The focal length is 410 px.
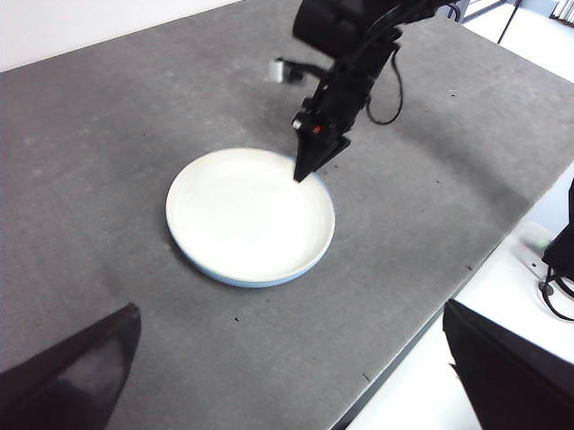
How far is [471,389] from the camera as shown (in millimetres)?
105

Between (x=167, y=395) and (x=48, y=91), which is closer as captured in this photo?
(x=167, y=395)

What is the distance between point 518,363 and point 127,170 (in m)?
0.600

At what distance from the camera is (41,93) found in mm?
697

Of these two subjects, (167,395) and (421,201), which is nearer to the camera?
(167,395)

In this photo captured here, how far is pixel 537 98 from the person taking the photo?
0.836 m

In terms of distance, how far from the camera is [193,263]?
513 millimetres

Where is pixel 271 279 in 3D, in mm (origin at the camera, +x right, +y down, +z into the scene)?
(-19, 76, 486)

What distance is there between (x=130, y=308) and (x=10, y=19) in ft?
2.577

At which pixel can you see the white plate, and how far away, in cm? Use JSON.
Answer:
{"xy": [246, 215], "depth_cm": 54.6}

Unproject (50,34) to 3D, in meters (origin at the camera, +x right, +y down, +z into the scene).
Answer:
(-0.426, -0.325, 0.747)

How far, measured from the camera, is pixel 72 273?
0.496 m

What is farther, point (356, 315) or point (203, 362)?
point (356, 315)

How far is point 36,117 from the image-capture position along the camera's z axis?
0.660 meters

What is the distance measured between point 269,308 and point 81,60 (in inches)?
23.70

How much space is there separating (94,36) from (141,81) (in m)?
0.163

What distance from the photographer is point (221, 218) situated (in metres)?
0.539

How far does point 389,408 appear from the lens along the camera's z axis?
43.3 cm
